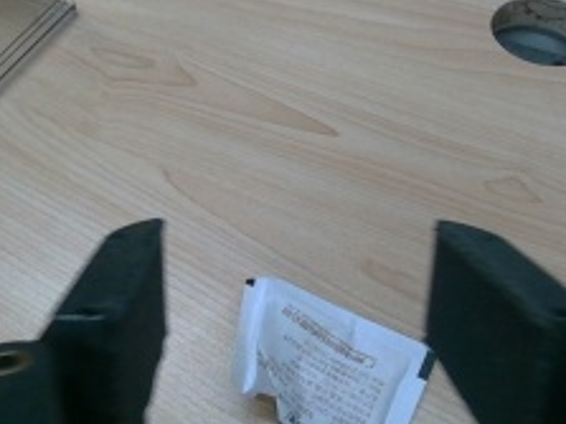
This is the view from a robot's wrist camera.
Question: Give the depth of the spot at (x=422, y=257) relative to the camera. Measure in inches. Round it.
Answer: 8 inches or so.

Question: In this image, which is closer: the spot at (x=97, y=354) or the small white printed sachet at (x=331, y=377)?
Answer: The spot at (x=97, y=354) is nearer the lens.

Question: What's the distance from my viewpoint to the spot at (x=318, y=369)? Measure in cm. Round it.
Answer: Roughly 18 centimeters.

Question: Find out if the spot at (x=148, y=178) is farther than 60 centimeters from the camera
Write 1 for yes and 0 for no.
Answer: 0

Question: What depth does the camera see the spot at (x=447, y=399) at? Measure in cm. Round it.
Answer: Looks like 18 centimeters.

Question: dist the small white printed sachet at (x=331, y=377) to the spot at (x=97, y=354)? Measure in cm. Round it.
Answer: Close to 12 centimeters.

